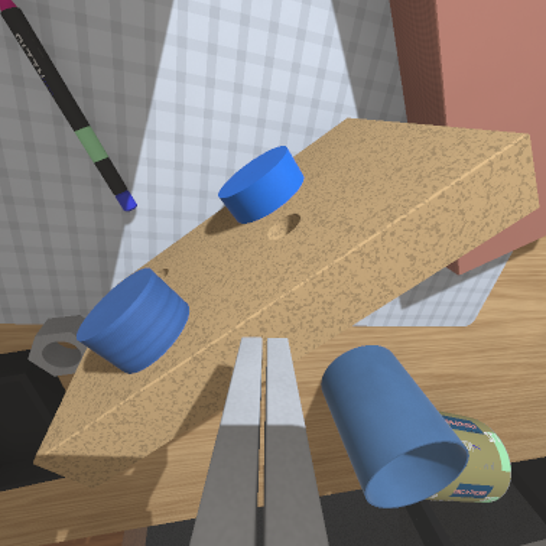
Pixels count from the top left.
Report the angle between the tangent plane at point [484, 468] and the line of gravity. 50 degrees
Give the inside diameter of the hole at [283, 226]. 0.6 in
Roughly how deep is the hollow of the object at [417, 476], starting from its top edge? 3.2 in
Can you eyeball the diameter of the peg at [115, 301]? 1.2 in
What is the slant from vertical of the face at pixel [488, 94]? 90 degrees
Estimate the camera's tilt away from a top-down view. 31 degrees
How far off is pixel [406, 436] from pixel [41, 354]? 8.9 in
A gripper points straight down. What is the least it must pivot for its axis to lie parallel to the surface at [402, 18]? 0 degrees
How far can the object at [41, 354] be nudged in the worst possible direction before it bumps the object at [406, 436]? 6.9 in
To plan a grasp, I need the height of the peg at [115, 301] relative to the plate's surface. 0.7 in
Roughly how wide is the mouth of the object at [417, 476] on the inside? 2.8 in
